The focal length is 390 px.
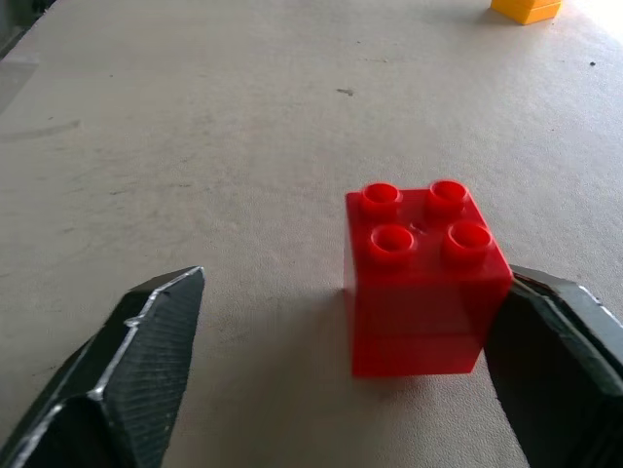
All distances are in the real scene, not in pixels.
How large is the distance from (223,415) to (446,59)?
20.0cm

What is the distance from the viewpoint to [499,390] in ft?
0.27

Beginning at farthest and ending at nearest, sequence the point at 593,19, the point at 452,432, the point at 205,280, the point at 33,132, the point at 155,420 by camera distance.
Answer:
the point at 593,19 → the point at 33,132 → the point at 205,280 → the point at 452,432 → the point at 155,420

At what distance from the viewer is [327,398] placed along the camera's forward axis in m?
0.10

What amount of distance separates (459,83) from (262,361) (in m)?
0.16

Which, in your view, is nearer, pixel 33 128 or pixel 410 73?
pixel 33 128

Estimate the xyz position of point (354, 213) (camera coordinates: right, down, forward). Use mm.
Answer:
(11, -5, 86)

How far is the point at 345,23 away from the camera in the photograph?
228mm

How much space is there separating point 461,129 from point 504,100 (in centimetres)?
3.5

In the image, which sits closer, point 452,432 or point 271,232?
point 452,432

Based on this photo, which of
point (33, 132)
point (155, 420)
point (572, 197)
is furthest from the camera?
point (33, 132)

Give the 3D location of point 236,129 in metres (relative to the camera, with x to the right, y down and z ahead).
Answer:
(-0.030, -0.046, 0.166)

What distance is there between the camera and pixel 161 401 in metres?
0.07

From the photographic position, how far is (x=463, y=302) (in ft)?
0.26

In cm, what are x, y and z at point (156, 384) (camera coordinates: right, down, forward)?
(-2.7, 2.7, 6.9)

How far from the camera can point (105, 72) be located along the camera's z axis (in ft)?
0.63

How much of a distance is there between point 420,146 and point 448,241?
0.09m

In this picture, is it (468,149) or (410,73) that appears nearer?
(468,149)

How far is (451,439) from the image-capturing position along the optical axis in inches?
3.57

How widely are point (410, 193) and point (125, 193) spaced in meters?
0.11

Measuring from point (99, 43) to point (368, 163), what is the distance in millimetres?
172

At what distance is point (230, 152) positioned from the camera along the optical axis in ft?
0.51

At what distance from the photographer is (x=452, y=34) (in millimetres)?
220
